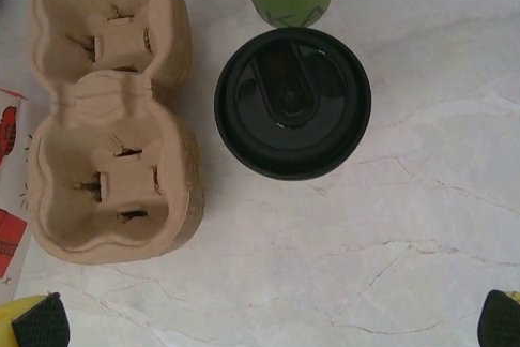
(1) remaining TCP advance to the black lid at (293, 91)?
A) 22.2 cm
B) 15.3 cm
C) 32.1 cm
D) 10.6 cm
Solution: B
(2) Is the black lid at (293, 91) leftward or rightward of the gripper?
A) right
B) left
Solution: A
